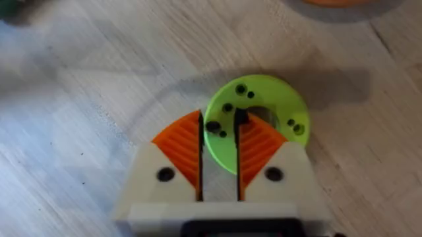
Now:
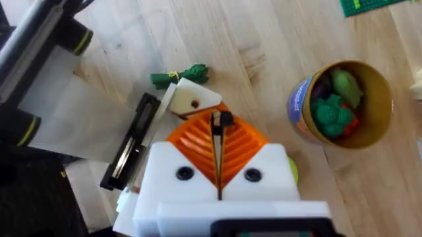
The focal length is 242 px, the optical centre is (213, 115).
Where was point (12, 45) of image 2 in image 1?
out of view
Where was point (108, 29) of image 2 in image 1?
out of view
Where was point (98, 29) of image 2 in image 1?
out of view
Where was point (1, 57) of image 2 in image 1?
out of view
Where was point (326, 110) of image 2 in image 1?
out of view
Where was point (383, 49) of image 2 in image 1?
out of view
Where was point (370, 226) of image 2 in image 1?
out of view
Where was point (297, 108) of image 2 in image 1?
out of view
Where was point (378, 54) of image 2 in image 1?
out of view
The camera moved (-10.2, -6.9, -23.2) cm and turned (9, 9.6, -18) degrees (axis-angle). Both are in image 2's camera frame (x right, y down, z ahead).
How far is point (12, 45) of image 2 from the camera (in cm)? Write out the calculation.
Same point in image 1: out of view, so can't triangulate
Depth: about 12.8 cm
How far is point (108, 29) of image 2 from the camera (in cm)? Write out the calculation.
Same point in image 1: out of view, so can't triangulate
Depth: about 43.0 cm
